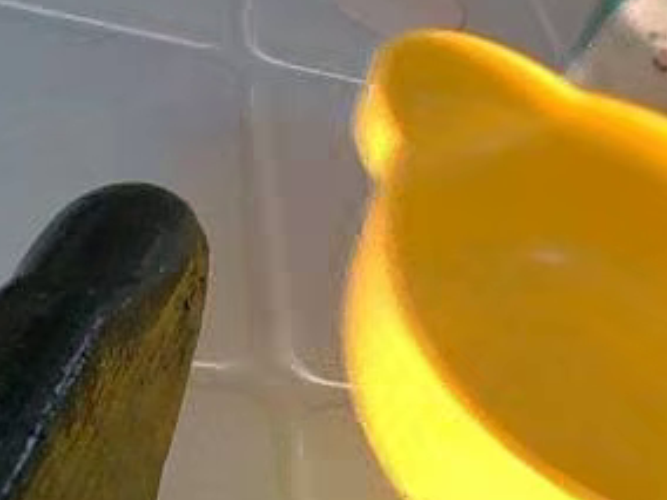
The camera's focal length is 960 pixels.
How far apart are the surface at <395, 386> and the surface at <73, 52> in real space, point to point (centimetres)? 14.8cm
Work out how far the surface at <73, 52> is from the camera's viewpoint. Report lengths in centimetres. 25.4cm
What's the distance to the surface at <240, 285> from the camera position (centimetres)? 21.4cm
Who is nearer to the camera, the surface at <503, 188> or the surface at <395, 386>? the surface at <395, 386>
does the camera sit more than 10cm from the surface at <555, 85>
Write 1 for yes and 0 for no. 1
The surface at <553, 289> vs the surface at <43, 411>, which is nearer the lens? the surface at <43, 411>
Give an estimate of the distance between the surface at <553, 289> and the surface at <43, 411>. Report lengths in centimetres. 16.6cm
